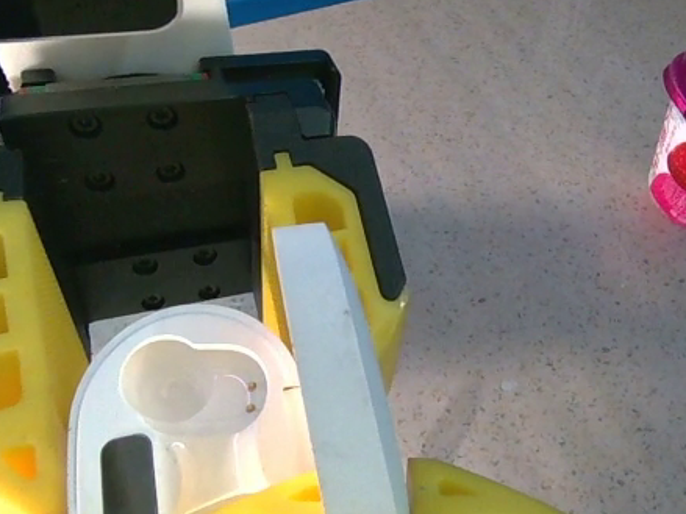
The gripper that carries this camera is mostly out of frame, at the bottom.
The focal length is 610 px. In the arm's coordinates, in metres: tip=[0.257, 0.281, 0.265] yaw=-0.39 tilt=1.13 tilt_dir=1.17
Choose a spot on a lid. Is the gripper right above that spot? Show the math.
Lid: at (341, 372)
Where the gripper would land: (381, 494)
Error right in the picture ~ -0.005 m
Error up in the picture ~ 0.004 m
Picture right, in the arm's axes = (cos(yaw), sin(yaw)) = (cos(-0.39), sin(-0.39)) = (0.925, -0.380)
Picture up, in the arm's axes = (-sin(yaw), cos(yaw)) = (0.380, 0.925)
Move = error right * picture right + error up * picture up = -0.005 * (0.925, -0.380) + 0.004 * (0.380, 0.925) = (-0.003, 0.006) m
Target = tip + move = (0.257, 0.281) + (-0.003, 0.006) = (0.254, 0.287) m
Distance to move = sqrt((-0.003)**2 + 0.006**2) = 0.007 m
Lined up (within 0.02 m)? 0.007 < 0.02, so yes
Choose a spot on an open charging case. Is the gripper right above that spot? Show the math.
Open charging case: at (169, 433)
Where the gripper would land: (381, 494)
Error right in the picture ~ -0.033 m
Error up in the picture ~ 0.010 m
Picture right, in the arm's axes = (cos(yaw), sin(yaw)) = (cos(-0.39), sin(-0.39)) = (0.925, -0.380)
Picture up, in the arm's axes = (-sin(yaw), cos(yaw)) = (0.380, 0.925)
Move = error right * picture right + error up * picture up = -0.033 * (0.925, -0.380) + 0.010 * (0.380, 0.925) = (-0.027, 0.022) m
Target = tip + move = (0.257, 0.281) + (-0.027, 0.022) = (0.230, 0.303) m
Distance to move = sqrt((-0.027)**2 + 0.022**2) = 0.035 m
Lined up (within 0.02 m)? 0.035 >= 0.02, so no
